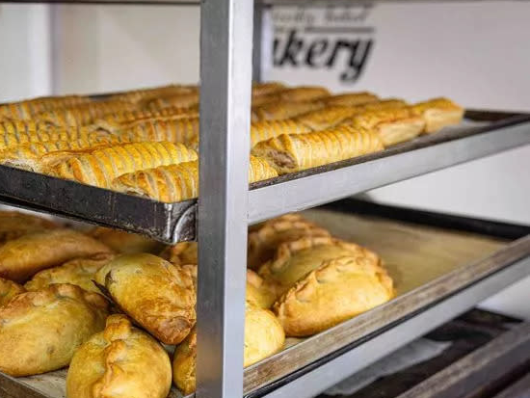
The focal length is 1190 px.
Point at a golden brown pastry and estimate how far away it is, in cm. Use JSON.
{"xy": [180, 180], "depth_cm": 109.8}
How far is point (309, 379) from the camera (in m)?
1.177
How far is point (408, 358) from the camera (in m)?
1.469
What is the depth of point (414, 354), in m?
1.482
